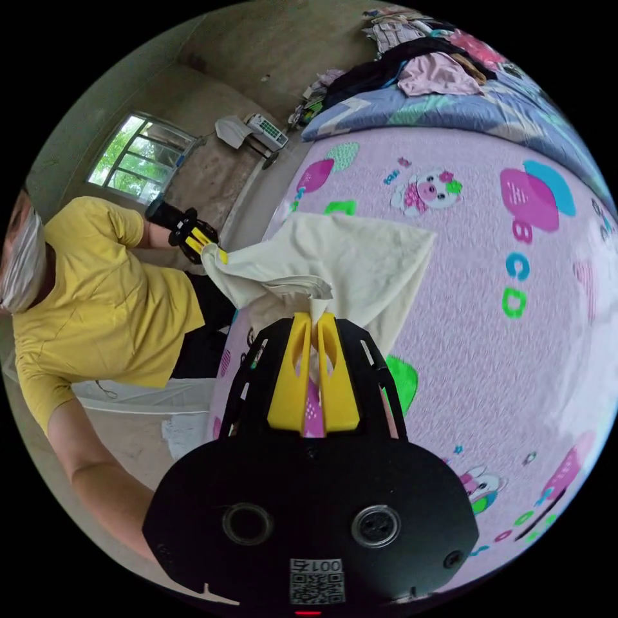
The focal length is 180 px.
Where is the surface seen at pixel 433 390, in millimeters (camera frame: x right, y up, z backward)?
(191, -117, -233)

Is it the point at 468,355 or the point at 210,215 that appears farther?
the point at 210,215

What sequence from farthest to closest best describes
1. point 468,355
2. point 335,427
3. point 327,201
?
point 327,201
point 468,355
point 335,427

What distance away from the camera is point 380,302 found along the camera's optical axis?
0.299 meters

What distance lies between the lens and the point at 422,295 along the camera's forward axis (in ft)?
0.889

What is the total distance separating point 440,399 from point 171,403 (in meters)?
1.397

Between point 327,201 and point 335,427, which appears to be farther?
point 327,201

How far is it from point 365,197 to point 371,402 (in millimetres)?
455

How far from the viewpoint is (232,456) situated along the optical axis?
4.3 cm

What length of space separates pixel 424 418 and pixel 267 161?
3647mm

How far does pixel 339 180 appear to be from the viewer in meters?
0.433

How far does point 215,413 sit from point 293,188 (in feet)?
3.140

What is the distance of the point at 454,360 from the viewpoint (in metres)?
0.221

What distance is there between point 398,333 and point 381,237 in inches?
7.53

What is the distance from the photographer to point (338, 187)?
0.429 metres

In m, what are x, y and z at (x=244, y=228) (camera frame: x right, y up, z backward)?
(-0.992, 1.282, -2.390)

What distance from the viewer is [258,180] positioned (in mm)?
2514

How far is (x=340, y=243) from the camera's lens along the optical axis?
1.243 feet

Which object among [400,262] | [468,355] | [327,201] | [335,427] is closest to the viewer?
[335,427]

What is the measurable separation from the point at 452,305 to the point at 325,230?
31.4cm

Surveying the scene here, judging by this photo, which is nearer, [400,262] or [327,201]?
[400,262]

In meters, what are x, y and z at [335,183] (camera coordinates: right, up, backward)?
(0.067, 0.381, -0.441)

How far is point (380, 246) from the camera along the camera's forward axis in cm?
32.6
